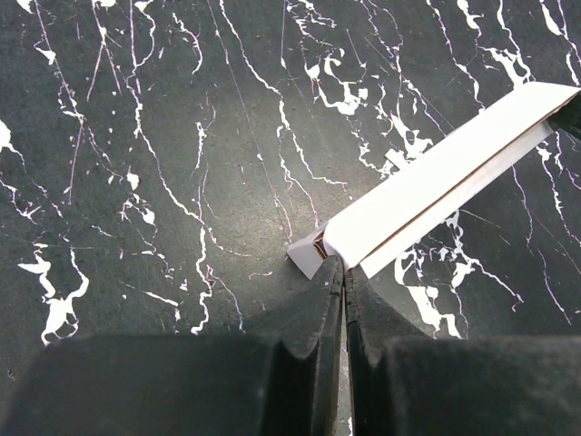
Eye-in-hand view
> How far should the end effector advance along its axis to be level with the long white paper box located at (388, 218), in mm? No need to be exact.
14 mm.
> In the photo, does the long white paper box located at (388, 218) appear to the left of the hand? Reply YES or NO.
NO
